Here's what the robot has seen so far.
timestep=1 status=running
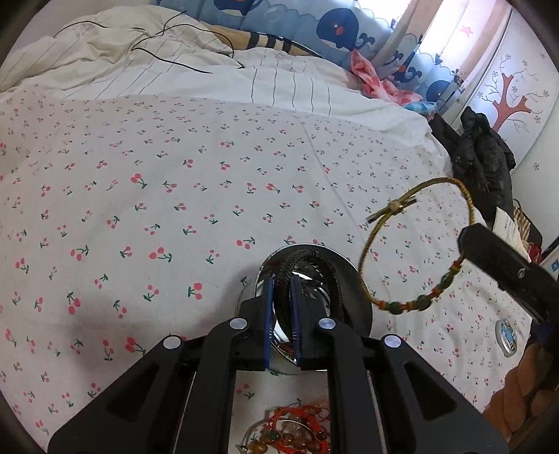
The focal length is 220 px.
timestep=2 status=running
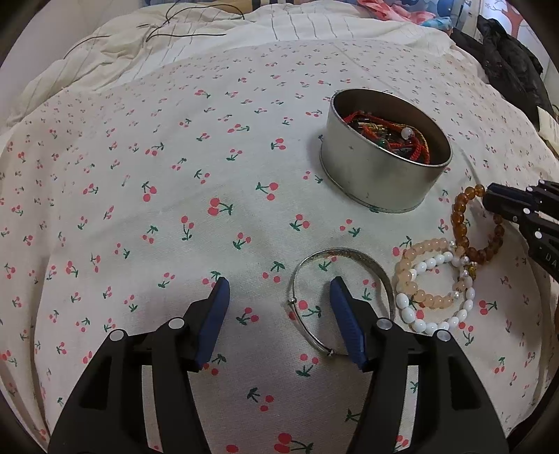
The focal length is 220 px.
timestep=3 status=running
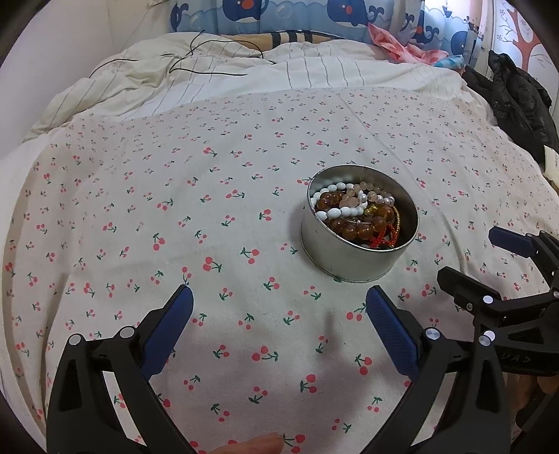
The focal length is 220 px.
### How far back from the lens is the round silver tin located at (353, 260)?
0.146 meters

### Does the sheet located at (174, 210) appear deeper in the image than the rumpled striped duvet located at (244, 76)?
No

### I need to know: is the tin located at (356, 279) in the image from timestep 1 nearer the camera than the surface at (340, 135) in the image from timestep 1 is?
Yes

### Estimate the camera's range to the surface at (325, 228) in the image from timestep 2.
0.131 meters

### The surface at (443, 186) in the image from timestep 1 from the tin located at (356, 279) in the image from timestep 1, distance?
0.571 meters

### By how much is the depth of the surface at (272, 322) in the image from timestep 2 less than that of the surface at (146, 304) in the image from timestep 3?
0.053 meters

